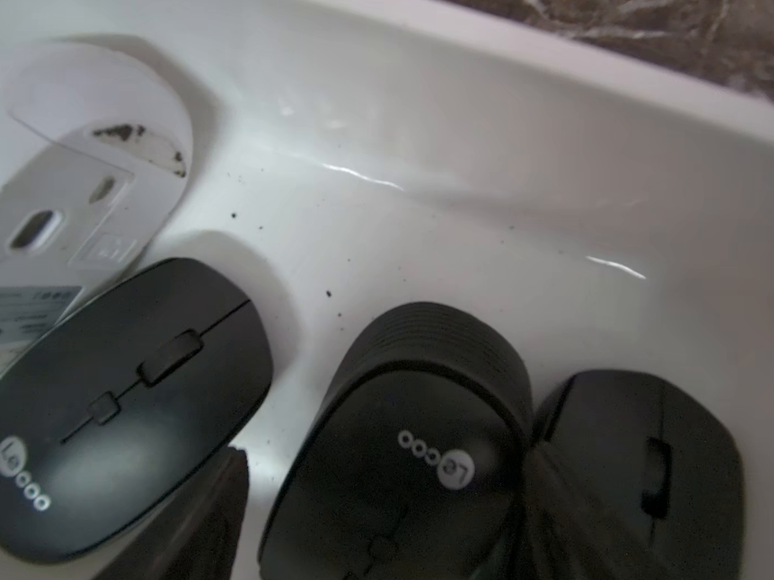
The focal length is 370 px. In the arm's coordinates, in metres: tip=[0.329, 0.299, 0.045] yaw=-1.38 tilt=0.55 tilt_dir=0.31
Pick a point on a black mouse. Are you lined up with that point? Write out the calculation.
Black mouse: at (139, 386)
Where the gripper would land: (382, 468)
Offset right in the image ~ -0.067 m
Offset up in the image ~ 0.018 m
Image right, in the arm's axes = (cos(yaw), sin(yaw)) = (cos(-1.38), sin(-1.38)) = (0.190, -0.982)
Image up, in the arm's axes = (-sin(yaw), cos(yaw)) = (0.982, 0.190)
Move = offset right * image right + offset up * image up = -0.067 * (0.190, -0.982) + 0.018 * (0.982, 0.190) = (0.005, 0.069) m
Goal = tip + move = (0.329, 0.299) + (0.005, 0.069) = (0.334, 0.368) m
Distance to move = sqrt(0.005**2 + 0.069**2) = 0.069 m
Lined up (within 0.02 m)? 0.069 >= 0.02, so no
